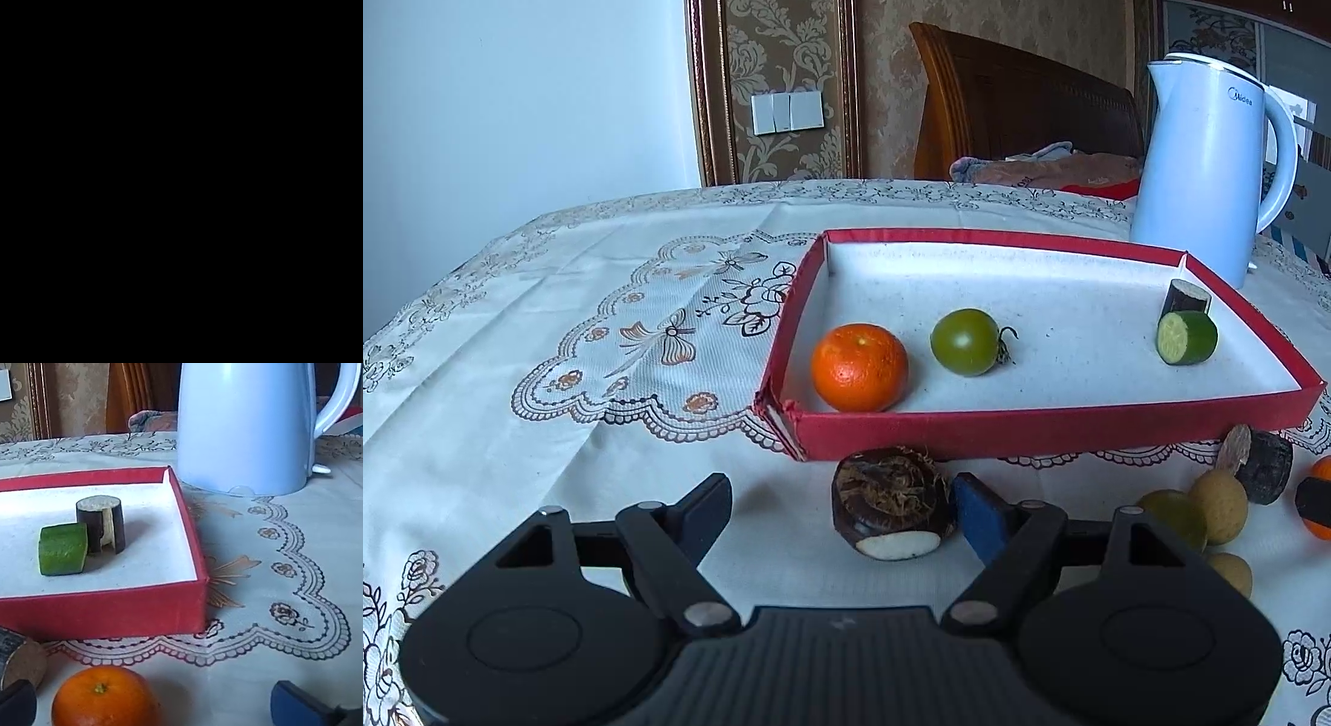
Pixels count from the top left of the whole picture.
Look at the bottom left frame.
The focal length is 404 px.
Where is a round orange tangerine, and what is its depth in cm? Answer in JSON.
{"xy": [105, 718], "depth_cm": 13.5}
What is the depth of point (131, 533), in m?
0.32
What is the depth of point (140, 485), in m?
0.36
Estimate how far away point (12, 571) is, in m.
0.28
